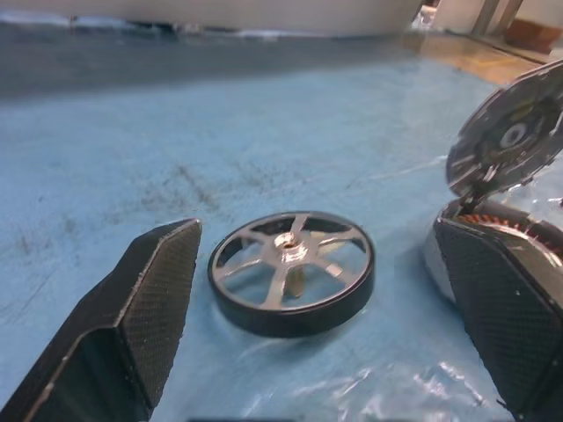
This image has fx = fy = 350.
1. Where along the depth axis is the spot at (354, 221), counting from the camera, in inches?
Approximately 9.6 in.
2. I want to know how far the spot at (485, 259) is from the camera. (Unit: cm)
Approximately 7.7 cm.
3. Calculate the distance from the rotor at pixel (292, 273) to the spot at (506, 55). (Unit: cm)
Approximately 98.5 cm.
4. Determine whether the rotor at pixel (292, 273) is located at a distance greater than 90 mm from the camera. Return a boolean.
True
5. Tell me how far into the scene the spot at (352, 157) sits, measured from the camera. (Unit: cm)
Approximately 31.9 cm.
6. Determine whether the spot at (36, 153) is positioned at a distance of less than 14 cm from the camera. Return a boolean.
False
